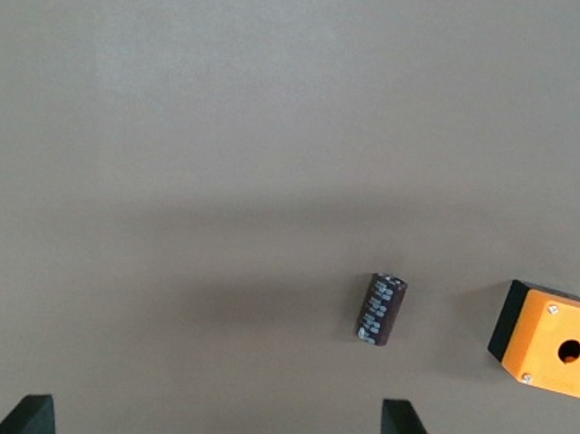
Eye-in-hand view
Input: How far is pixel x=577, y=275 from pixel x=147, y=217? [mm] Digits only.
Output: 413
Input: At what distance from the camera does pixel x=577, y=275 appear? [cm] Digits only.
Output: 54.9
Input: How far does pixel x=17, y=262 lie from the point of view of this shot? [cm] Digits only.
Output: 50.5
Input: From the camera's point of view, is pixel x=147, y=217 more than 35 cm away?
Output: yes
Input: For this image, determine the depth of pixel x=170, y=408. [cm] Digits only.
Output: 54.5
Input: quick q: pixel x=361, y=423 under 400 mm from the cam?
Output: no
